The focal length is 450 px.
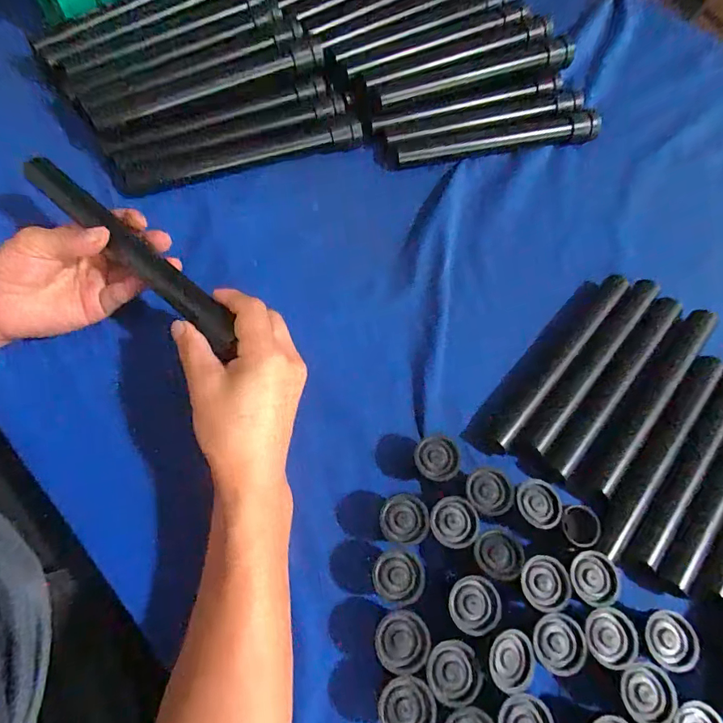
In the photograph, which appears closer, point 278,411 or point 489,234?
point 278,411

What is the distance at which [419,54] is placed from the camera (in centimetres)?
51.5

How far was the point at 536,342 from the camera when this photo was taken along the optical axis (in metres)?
0.42

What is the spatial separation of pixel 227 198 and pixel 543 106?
38.4 cm

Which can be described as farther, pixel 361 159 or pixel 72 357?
pixel 361 159

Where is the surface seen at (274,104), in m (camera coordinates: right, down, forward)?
(-0.095, -0.279, 0.491)

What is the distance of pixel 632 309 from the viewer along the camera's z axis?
421 millimetres

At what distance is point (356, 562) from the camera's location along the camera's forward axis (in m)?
0.34

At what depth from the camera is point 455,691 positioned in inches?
11.13

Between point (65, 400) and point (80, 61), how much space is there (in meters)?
0.37

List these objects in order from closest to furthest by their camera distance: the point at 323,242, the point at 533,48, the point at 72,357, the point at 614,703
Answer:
the point at 614,703 < the point at 72,357 < the point at 323,242 < the point at 533,48

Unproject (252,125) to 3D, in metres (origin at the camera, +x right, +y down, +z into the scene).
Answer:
(-0.117, -0.253, 0.483)

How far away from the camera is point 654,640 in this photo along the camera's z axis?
0.31m

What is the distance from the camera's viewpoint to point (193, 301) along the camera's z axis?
1.111 ft

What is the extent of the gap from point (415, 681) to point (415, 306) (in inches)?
11.56

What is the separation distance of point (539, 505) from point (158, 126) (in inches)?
19.86

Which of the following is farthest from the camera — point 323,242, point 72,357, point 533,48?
point 533,48

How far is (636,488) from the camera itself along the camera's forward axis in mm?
359

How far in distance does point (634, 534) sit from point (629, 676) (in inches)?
3.77

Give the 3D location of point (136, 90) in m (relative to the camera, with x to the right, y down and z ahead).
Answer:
(-0.235, -0.283, 0.471)

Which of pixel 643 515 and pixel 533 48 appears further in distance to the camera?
pixel 533 48

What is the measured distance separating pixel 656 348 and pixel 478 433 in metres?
0.19

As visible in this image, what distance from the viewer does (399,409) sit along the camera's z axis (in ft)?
1.31
